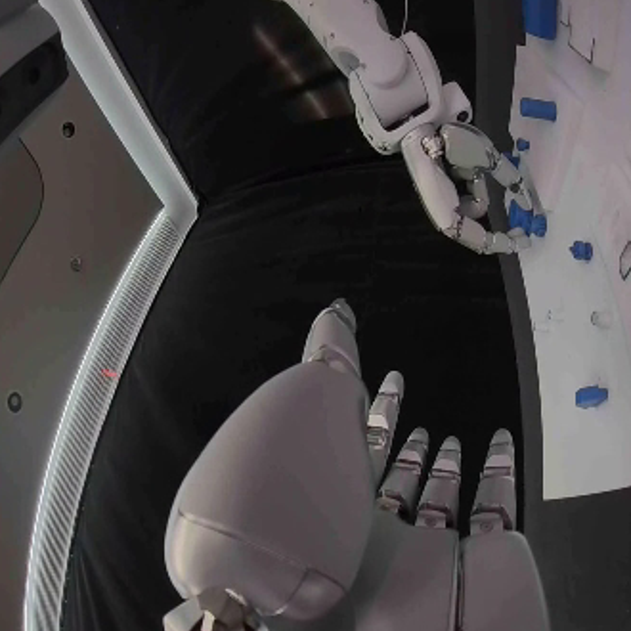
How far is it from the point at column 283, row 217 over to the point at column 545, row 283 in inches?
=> 33.2 inches
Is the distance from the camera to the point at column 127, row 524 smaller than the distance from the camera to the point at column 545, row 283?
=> no
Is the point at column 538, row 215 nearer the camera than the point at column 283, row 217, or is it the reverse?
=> the point at column 538, row 215
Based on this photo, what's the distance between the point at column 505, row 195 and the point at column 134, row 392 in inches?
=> 43.3 inches
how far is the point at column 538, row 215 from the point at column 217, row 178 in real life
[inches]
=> 52.7 inches
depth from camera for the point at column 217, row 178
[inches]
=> 48.5 inches
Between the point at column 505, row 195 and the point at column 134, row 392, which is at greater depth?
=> the point at column 134, row 392
